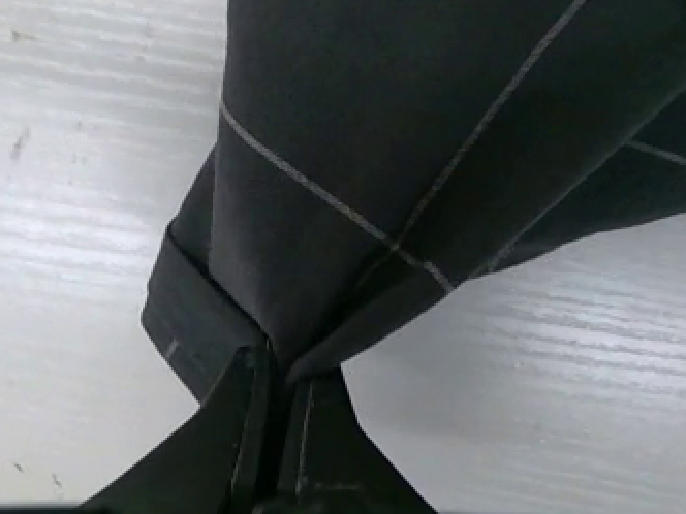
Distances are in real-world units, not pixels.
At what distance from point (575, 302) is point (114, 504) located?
150mm

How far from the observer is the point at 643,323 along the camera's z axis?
207 mm

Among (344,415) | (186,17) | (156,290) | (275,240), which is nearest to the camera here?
(344,415)

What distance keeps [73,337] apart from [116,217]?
3.8 cm

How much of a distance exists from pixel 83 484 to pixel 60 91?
4.56 inches

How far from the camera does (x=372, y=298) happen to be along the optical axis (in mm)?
149

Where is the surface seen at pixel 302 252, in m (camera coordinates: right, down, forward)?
(-0.008, -0.001, 0.150)

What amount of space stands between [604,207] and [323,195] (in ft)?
0.23

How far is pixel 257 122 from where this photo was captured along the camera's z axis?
0.511ft

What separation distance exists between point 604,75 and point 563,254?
54 mm

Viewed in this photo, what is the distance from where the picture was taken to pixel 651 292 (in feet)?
0.67

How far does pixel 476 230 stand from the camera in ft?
0.53

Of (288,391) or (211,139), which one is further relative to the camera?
(211,139)

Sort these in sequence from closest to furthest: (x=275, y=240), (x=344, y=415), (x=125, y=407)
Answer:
(x=344, y=415)
(x=275, y=240)
(x=125, y=407)

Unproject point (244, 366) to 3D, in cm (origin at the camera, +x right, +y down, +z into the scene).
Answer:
(-1.6, 1.8, 13.4)

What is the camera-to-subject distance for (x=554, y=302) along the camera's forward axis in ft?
0.67

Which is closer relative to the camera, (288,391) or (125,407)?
(288,391)

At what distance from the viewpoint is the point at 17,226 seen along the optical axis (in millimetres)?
199

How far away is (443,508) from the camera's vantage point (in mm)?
235

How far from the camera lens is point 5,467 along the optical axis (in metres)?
0.23

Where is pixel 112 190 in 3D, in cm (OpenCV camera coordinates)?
(-5.6, -1.6, 19.5)
